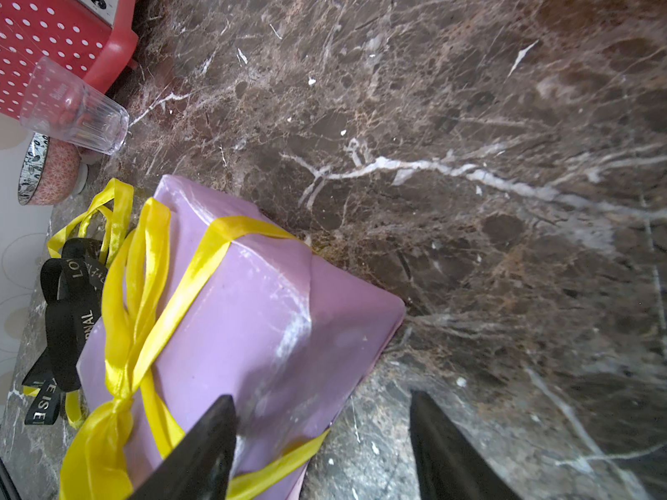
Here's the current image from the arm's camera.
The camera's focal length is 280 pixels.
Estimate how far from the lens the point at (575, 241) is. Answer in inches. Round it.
approx. 5 inches
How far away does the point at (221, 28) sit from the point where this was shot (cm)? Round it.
approx. 29 centimeters
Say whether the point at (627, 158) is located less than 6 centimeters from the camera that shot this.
no
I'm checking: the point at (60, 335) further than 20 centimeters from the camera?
yes
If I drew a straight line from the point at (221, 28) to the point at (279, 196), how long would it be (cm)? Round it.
approx. 22 centimeters
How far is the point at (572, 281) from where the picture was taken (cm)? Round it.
approx. 12 centimeters
